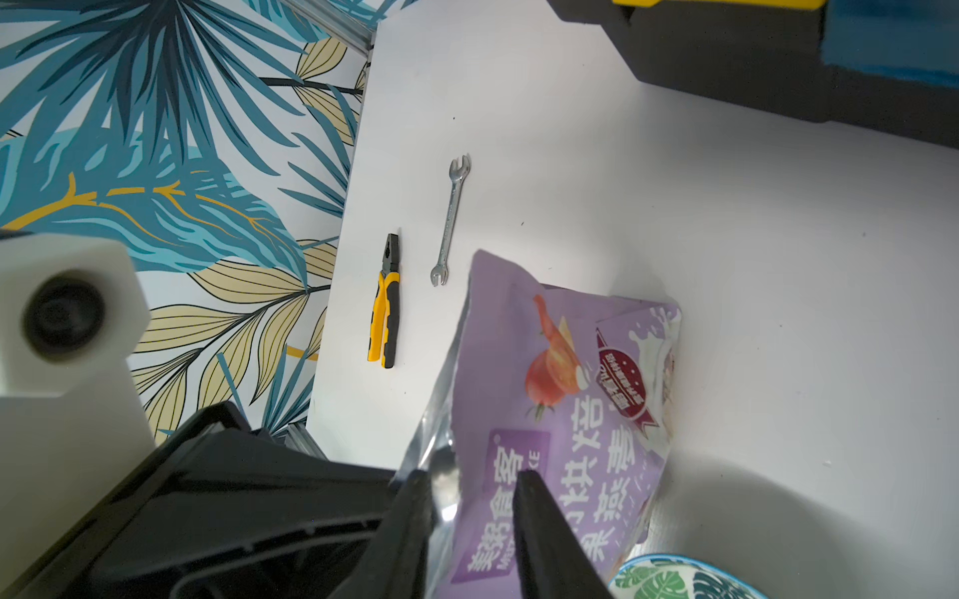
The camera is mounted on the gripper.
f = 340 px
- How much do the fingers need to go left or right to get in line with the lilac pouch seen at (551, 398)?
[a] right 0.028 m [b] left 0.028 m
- a
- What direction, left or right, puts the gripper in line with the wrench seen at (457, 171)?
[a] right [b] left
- b
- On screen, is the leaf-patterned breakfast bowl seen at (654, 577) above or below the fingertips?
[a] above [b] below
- b
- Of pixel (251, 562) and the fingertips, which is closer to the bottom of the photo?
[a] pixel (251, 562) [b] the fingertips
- a
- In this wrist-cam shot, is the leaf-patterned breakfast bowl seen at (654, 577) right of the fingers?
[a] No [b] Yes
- b
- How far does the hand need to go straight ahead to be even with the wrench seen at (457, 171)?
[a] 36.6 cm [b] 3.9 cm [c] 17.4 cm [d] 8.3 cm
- a
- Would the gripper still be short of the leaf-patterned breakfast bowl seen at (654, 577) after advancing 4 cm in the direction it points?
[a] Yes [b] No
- a
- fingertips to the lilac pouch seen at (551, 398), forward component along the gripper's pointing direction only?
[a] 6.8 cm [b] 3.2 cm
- b
